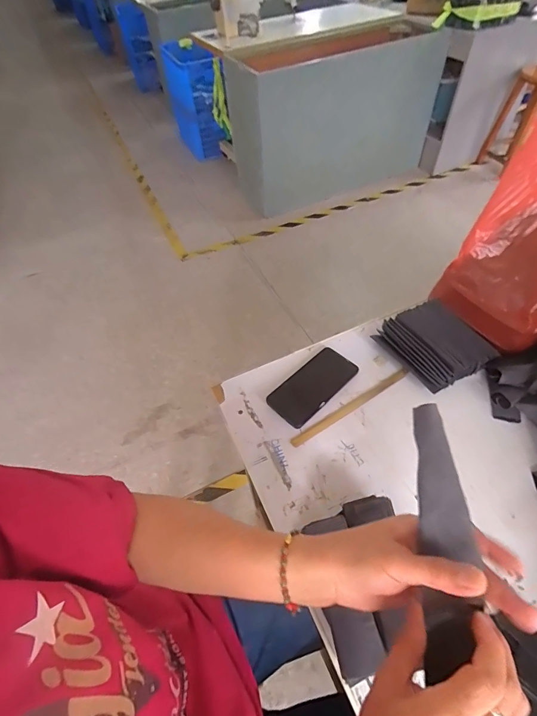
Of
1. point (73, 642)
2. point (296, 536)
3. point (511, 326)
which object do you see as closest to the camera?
point (73, 642)

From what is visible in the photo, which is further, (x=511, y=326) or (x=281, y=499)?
(x=511, y=326)

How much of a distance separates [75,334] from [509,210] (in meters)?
1.913

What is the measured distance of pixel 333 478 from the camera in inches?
21.51

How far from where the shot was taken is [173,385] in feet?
5.497

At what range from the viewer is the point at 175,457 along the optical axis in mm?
1442

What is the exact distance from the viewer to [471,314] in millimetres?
652

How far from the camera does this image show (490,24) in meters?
1.996

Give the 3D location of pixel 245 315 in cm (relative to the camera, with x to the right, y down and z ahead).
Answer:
(-11.4, -21.2, 180.8)

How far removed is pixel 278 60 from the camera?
2094 millimetres

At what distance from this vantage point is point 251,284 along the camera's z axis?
1931 millimetres

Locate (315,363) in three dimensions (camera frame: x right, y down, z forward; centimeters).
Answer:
(8.5, 1.0, 65.9)

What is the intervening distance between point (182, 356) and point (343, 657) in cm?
152.6

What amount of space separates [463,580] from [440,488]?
0.063 metres

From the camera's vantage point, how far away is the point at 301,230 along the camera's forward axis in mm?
2247

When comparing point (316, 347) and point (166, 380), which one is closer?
point (316, 347)

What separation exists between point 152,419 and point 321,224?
1663mm

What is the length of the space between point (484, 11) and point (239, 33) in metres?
1.346

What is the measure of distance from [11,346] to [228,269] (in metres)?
1.182

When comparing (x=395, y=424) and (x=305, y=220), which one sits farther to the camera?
(x=305, y=220)

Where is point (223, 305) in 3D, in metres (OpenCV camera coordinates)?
(-0.239, -0.277, 1.929)

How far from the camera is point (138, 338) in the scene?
187.4 centimetres

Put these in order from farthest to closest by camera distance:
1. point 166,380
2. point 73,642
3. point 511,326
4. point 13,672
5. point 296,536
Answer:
point 166,380, point 511,326, point 296,536, point 73,642, point 13,672
